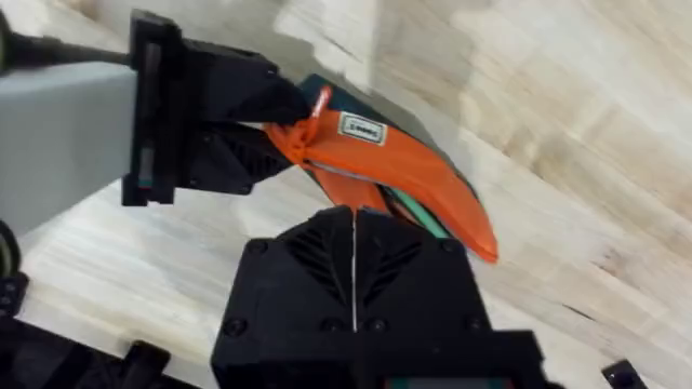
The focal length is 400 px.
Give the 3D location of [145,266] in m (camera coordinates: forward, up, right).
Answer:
(0.424, -0.083, -0.220)

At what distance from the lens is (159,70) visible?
19.7 cm

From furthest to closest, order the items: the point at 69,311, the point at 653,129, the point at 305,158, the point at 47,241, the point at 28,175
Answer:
the point at 69,311 → the point at 47,241 → the point at 653,129 → the point at 305,158 → the point at 28,175

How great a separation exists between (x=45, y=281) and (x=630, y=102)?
0.62 meters

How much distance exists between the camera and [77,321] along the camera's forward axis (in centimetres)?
45.6

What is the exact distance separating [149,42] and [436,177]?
209mm

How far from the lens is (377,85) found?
344mm

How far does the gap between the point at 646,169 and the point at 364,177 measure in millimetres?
291

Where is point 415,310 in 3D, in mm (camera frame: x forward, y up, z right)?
(135, -42, 22)

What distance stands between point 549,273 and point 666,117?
0.19 m

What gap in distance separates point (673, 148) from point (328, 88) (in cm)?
33.7

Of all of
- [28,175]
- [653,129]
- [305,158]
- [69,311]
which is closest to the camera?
[28,175]

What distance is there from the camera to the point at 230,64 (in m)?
0.22

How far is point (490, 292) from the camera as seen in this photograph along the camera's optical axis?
1.461 ft

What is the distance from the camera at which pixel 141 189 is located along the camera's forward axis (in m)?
0.22

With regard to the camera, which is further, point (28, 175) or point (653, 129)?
point (653, 129)

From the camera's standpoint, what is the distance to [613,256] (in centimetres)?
42.7

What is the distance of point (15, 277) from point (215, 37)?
13.42 inches

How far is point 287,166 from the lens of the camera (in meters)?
0.28

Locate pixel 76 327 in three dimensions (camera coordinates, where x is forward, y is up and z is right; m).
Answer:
(0.460, -0.163, -0.320)

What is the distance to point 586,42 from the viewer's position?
33.1cm

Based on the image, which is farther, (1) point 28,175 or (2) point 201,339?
(2) point 201,339
